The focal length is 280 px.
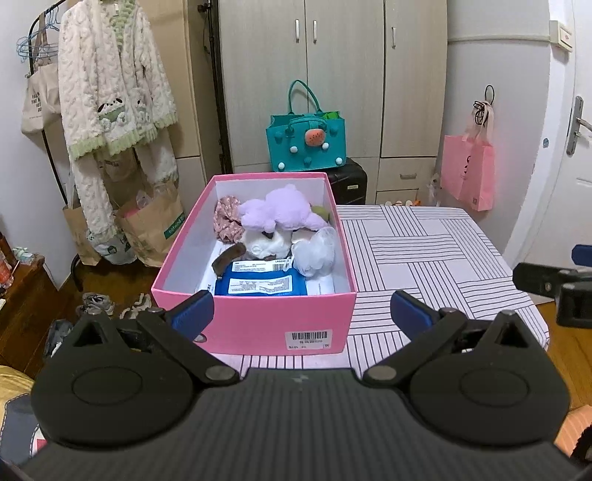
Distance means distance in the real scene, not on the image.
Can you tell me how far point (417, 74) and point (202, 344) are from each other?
1.323 metres

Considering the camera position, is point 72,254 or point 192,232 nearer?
point 192,232

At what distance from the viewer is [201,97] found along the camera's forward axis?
3.849 ft

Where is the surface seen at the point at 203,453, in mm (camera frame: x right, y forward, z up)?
(-17, 34, -39)

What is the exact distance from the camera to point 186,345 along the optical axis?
72 millimetres

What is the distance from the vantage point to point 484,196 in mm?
883

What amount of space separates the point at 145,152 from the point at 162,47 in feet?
1.637

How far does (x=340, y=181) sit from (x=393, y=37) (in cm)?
71.7

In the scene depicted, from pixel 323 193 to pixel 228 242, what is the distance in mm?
191

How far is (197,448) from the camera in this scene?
35 millimetres

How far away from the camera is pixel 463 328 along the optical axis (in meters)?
0.081

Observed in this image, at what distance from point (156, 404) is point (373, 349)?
0.309m

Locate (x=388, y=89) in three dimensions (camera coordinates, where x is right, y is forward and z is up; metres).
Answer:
(0.406, 1.089, 0.628)

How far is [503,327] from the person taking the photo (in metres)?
0.071

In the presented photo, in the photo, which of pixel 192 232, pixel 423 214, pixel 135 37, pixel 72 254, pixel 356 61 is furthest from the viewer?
pixel 72 254

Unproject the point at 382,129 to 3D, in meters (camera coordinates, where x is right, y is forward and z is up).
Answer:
(0.393, 1.195, 0.464)

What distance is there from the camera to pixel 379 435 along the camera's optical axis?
0.130 ft

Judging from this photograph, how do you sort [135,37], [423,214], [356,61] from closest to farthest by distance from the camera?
[423,214] → [135,37] → [356,61]

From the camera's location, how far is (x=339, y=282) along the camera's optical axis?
34.4cm

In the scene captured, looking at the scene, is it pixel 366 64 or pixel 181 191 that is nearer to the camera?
pixel 366 64

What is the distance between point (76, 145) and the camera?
61.1 centimetres

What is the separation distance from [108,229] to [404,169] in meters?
1.373

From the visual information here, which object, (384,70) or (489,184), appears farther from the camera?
(384,70)
